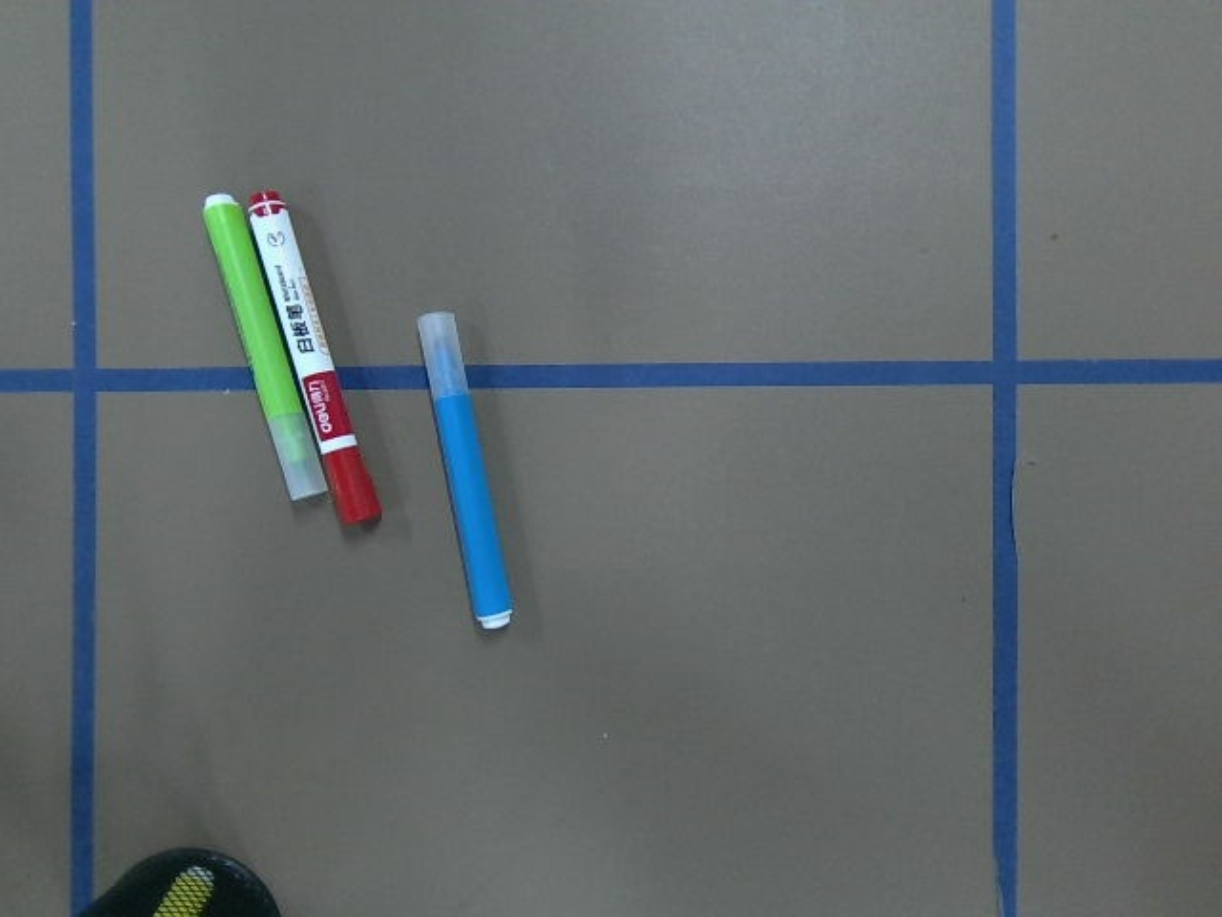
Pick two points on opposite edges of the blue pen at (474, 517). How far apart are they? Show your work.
Actual size: about 13.4 cm
Edges: (434, 312), (496, 629)
Size in pixels = sqrt((496 - 434)^2 + (629 - 312)^2) = 323 px
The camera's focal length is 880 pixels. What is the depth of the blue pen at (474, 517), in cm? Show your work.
Depth = focal length * actual size / size in pixels = 880 * 13.4 / 323 = 36.5 cm
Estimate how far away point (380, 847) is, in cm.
37.7
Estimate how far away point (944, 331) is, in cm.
37.1
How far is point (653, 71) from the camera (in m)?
0.376
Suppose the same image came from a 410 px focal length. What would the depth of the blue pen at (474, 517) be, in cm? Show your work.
Depth = focal length * actual size / size in pixels = 410 * 13.4 / 323 = 17.0 cm
